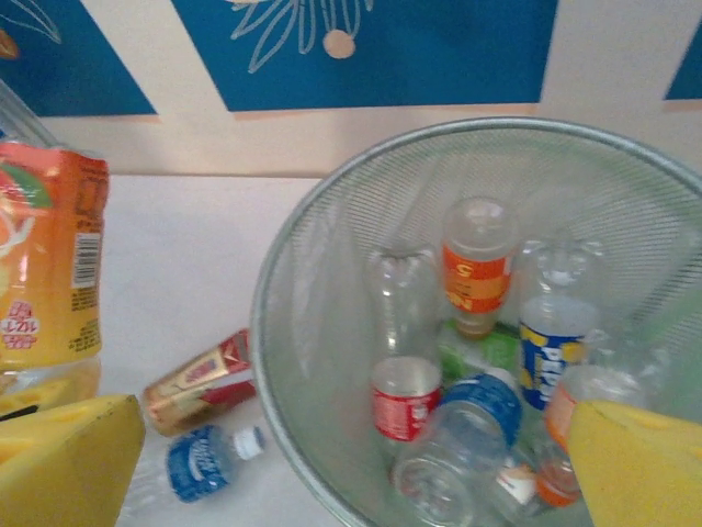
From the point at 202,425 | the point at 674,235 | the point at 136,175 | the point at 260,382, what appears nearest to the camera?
the point at 260,382

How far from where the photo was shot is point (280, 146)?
2.160 ft

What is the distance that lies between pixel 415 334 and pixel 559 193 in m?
0.151

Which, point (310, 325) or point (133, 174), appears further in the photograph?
point (133, 174)

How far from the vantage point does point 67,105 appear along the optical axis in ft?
2.242

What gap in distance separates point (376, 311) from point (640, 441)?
10.57 inches

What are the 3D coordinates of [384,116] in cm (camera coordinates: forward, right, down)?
(56.7, 4.7, -19.3)

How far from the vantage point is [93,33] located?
55.5 cm

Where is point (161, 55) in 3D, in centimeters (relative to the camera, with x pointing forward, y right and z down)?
(56.2, -24.6, -27.3)

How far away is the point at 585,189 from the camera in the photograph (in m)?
0.287

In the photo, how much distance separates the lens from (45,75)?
0.637 m

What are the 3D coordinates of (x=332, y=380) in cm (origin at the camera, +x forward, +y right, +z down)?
(31.0, -1.2, 8.4)

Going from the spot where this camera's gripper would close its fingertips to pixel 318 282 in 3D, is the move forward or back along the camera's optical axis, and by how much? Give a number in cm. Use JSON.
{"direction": "forward", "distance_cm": 20.0}

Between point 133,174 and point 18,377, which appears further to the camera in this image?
point 133,174

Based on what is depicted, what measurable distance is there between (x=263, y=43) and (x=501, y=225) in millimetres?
376

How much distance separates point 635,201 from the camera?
264 mm

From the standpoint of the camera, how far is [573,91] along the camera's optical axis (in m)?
0.478

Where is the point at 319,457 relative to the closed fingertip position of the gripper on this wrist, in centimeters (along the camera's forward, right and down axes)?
(11.9, -1.6, 6.3)

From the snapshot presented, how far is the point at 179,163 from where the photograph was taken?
0.745 m

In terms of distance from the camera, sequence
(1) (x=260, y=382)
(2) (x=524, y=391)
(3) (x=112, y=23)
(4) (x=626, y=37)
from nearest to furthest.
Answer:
(1) (x=260, y=382) < (2) (x=524, y=391) < (4) (x=626, y=37) < (3) (x=112, y=23)

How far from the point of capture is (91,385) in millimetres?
264

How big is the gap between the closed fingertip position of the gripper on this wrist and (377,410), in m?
0.284

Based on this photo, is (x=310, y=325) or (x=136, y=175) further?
(x=136, y=175)

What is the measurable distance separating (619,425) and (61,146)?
3.070ft

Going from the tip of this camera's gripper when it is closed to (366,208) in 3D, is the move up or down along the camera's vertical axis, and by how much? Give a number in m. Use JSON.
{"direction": "up", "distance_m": 0.074}

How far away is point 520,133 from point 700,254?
0.409 ft

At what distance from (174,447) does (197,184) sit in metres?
0.451
